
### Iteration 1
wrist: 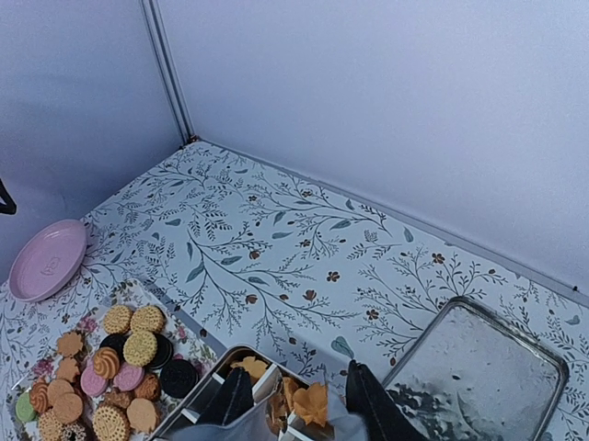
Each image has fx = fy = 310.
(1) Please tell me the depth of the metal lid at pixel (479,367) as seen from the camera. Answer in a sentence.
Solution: It's 274 mm away.

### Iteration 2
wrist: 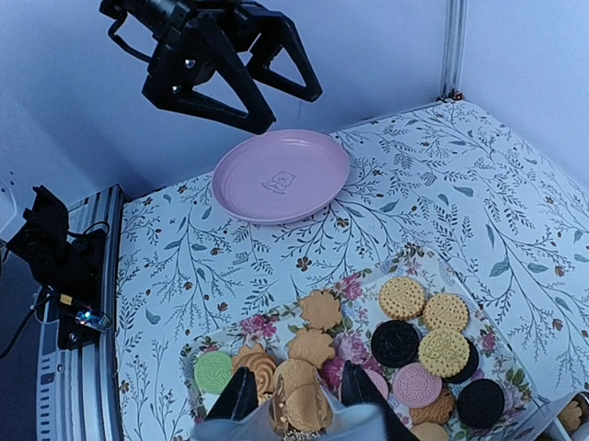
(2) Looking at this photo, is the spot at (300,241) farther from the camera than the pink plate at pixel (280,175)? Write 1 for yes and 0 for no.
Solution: 0

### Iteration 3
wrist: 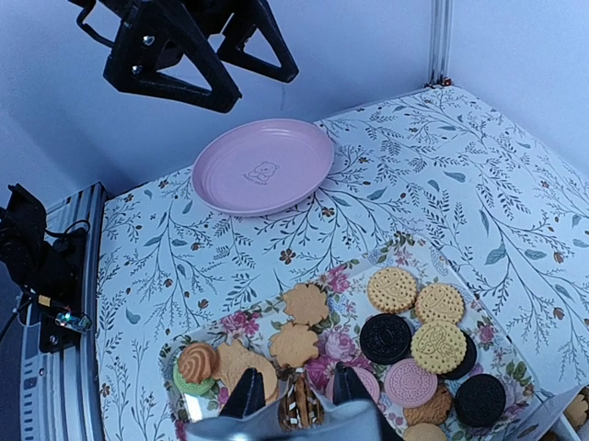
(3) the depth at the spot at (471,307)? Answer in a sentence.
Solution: It's 256 mm away.
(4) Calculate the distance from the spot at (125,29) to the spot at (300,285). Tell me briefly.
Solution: Straight line: 249 mm.
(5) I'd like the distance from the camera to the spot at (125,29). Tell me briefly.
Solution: Roughly 134 mm from the viewpoint.
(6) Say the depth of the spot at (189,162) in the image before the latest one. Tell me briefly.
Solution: Maybe 559 mm.
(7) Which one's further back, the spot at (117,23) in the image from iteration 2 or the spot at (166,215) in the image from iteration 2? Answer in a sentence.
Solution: The spot at (166,215) in the image from iteration 2 is the more distant one.

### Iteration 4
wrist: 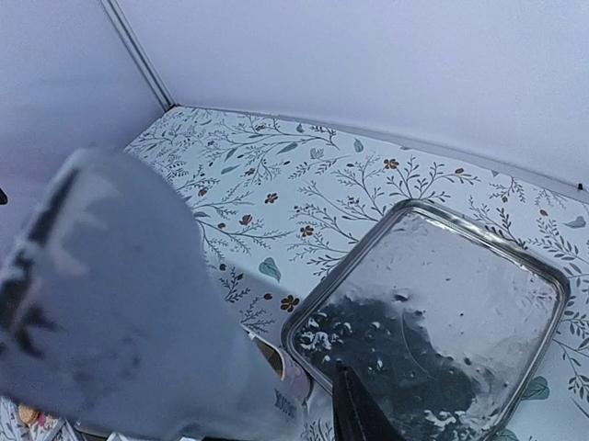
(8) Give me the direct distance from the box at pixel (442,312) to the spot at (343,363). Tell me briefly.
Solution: Just about 87 mm.
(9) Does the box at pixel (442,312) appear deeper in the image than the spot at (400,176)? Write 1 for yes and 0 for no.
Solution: 0
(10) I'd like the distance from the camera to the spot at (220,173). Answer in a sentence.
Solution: I'd say 443 mm.
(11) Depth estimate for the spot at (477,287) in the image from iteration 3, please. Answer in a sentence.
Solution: Its depth is about 278 mm.

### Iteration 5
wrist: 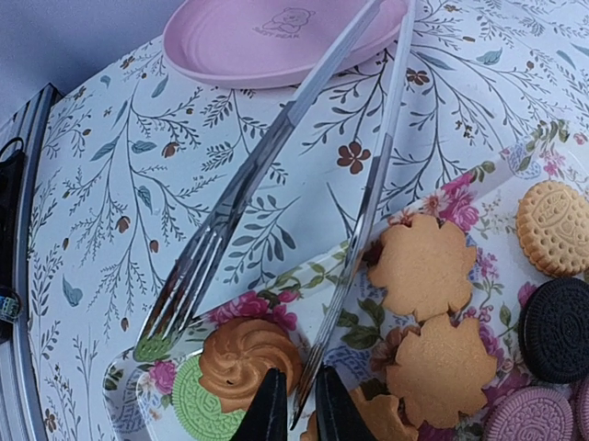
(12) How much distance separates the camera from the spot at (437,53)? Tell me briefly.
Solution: Depth: 181 mm.
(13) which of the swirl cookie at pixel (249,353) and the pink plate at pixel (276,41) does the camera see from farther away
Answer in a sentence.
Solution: The pink plate is the more distant one.
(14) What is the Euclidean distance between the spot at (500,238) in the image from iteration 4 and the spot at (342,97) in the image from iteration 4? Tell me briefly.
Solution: 278 mm or so.
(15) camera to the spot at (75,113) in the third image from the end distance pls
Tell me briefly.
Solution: Maybe 405 mm.
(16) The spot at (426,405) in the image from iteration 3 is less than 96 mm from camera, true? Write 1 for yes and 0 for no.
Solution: 0
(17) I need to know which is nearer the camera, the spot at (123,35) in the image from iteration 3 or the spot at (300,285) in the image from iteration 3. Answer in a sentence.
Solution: The nearer one is the spot at (123,35) in the image from iteration 3.
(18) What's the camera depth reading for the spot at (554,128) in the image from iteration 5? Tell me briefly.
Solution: Roughly 127 mm from the viewpoint.
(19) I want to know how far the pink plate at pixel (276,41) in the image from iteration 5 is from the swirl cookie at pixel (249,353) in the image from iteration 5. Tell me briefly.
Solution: Around 206 mm, point to point.
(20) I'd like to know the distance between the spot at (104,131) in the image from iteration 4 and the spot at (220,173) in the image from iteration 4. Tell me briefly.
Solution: Around 465 mm.
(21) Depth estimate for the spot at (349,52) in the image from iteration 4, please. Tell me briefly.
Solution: 344 mm from the camera.
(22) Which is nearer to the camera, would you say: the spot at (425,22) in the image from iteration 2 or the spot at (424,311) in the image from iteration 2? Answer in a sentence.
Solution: It's the spot at (424,311) in the image from iteration 2.
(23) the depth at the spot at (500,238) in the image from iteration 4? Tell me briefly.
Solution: Estimated at 238 mm.
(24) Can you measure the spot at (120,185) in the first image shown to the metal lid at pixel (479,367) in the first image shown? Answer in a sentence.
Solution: It comes to 787 mm.
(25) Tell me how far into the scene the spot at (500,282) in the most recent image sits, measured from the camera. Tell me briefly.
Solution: 117 mm, roughly.
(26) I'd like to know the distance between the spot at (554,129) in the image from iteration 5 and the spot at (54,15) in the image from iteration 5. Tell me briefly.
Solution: approx 473 mm
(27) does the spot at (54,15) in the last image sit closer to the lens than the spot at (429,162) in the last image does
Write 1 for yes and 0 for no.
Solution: 0
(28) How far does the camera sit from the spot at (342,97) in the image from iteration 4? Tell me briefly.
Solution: Looks like 409 mm.
